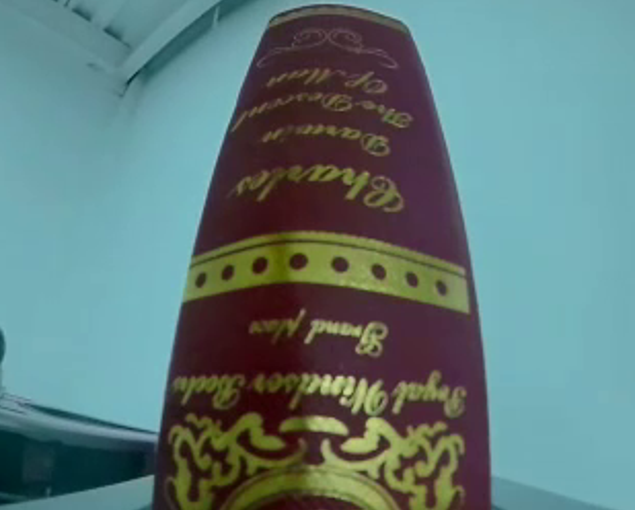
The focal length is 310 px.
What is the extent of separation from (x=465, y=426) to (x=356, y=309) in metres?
0.04

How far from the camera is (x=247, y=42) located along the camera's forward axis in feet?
3.94

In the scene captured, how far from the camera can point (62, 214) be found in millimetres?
1448

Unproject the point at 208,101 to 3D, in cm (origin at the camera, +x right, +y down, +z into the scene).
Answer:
(-43.4, -62.1, 118.2)

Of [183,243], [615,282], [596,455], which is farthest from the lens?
[183,243]

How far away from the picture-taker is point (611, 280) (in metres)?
0.33

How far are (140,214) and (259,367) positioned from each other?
132.2cm

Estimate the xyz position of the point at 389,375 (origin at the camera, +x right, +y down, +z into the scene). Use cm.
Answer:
(1.4, 2.4, 5.8)

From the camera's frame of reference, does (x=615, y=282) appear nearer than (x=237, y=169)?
No

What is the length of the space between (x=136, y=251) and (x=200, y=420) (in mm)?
1224

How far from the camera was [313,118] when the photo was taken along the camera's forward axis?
83mm

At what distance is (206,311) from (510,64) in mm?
758

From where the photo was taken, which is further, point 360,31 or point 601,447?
point 601,447

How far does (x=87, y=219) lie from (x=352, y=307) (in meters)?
1.99

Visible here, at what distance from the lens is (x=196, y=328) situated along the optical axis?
68mm

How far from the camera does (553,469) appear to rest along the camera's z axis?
285mm

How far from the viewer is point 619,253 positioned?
1.110ft

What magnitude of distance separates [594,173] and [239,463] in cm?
59.7

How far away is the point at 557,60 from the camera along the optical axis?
1.598ft

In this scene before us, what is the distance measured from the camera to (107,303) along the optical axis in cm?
111.4

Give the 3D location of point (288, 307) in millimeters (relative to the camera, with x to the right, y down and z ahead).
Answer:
(-6, 11, 62)

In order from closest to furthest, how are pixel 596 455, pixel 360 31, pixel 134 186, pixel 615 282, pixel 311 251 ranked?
1. pixel 311 251
2. pixel 360 31
3. pixel 596 455
4. pixel 615 282
5. pixel 134 186
